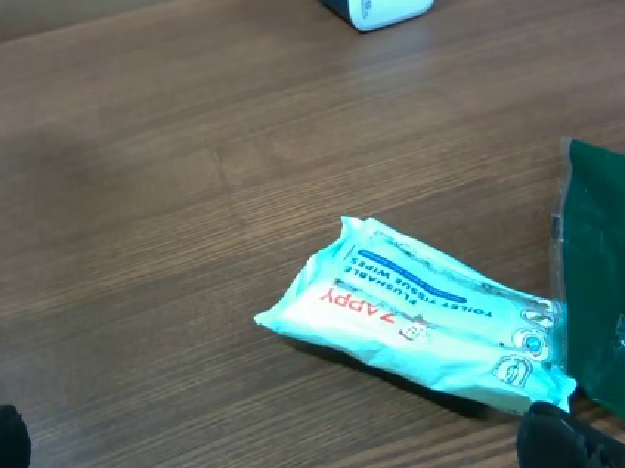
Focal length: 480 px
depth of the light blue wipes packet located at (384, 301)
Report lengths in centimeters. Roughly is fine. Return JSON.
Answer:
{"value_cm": 19}
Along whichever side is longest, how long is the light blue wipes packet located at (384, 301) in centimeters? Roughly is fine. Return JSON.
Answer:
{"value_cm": 10}
